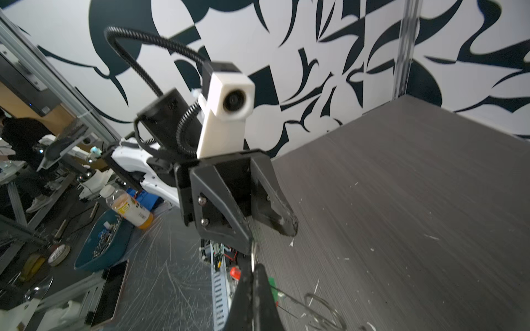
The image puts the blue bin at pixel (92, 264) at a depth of 0.604 meters.
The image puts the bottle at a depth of 0.641 meters.
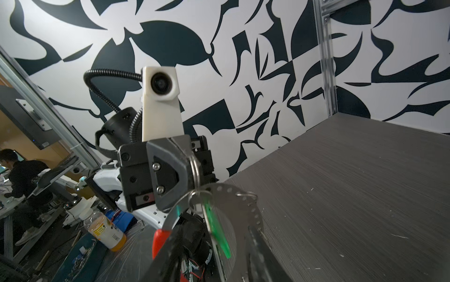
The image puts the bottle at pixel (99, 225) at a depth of 0.589 meters.
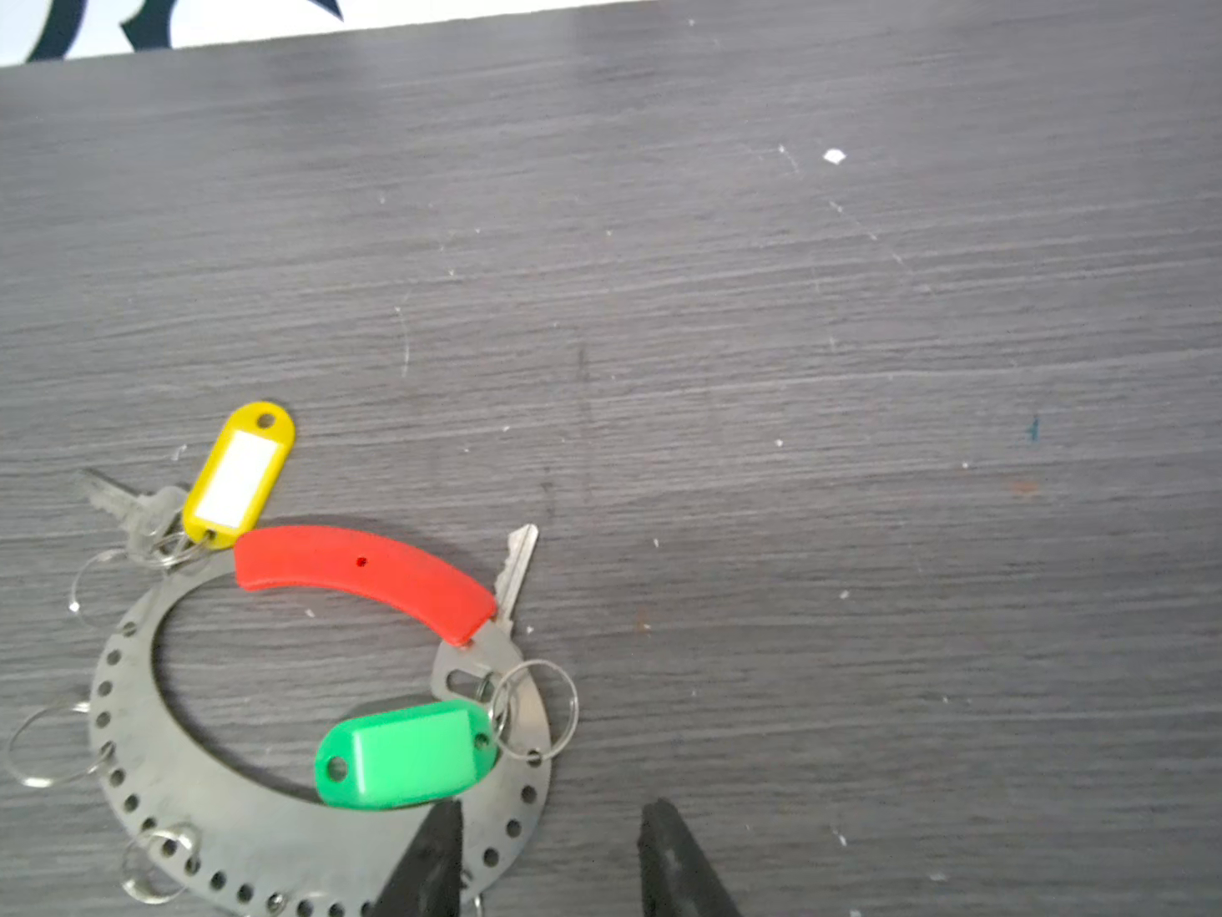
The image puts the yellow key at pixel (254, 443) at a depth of 0.185 meters.
